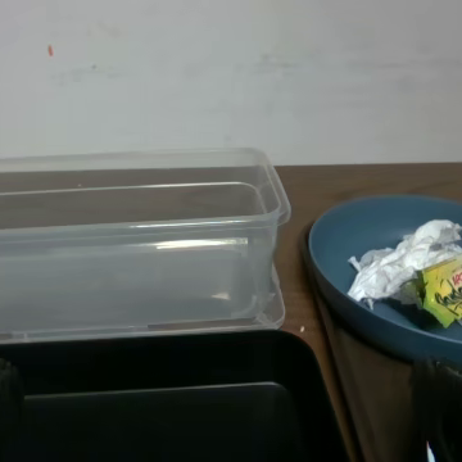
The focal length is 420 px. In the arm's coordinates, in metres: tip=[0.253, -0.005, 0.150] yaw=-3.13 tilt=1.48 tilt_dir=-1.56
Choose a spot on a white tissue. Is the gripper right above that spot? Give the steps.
White tissue: pixel (388, 267)
Spot straight below the gripper: below the picture
Offset right in the picture ≈ 0.144 m
Offset up in the picture ≈ 0.214 m
Picture right, in the arm's axes = (cos(yaw), sin(yaw)) = (cos(-3.13), sin(-3.13)) = (-1.000, -0.012)
Picture up, in the arm's axes = (-sin(yaw), cos(yaw)) = (0.012, -1.000)
Move = offset right · picture right + offset up · picture up = 0.144 · (-1.000, -0.012) + 0.214 · (0.012, -1.000) = (-0.141, -0.216) m
New position = tip + move = (0.253, -0.005) + (-0.141, -0.216) = (0.112, -0.221) m
Distance to move = √((-0.141)² + (-0.216)²) = 0.258 m
Lined up (within 0.02 m)? 0.258 ≥ 0.02, so no
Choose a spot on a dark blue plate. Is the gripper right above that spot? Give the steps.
Dark blue plate: pixel (388, 222)
Spot straight below the gripper: below the picture
Offset right in the picture ≈ 0.175 m
Offset up in the picture ≈ 0.297 m
Picture right, in the arm's axes = (cos(yaw), sin(yaw)) = (cos(-3.13), sin(-3.13)) = (-1.000, -0.012)
Picture up, in the arm's axes = (-sin(yaw), cos(yaw)) = (0.012, -1.000)
Move = offset right · picture right + offset up · picture up = 0.175 · (-1.000, -0.012) + 0.297 · (0.012, -1.000) = (-0.171, -0.299) m
New position = tip + move = (0.253, -0.005) + (-0.171, -0.299) = (0.082, -0.304) m
Distance to move = √((-0.171)² + (-0.299)²) = 0.344 m
Lined up (within 0.02 m)? 0.344 ≥ 0.02, so no
